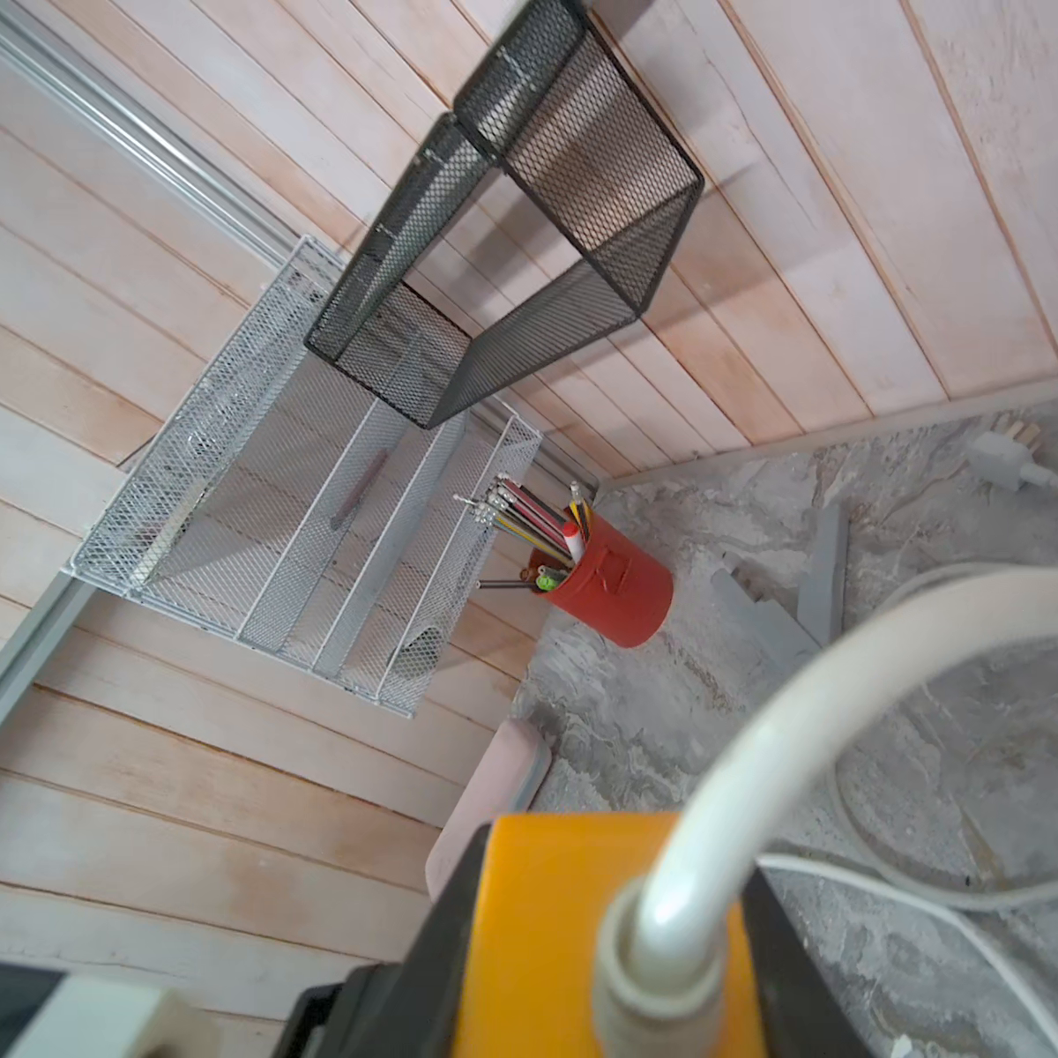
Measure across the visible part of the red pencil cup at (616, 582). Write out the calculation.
True size ≈ 8.4 cm
Edges: (590, 626), (639, 547)
Size in pixels = √((639 − 590)² + (626 − 547)²) = 93 px
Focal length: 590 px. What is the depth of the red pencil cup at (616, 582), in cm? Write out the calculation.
Depth = focal length × true size ÷ size in pixels = 590 × 8.4 ÷ 93 = 53.3 cm
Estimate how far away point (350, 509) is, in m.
0.626
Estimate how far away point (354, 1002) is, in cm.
15.5
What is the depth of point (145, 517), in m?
0.464
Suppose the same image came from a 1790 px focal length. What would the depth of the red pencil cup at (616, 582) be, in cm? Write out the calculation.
Depth = focal length × true size ÷ size in pixels = 1790 × 8.4 ÷ 93 = 161.7 cm
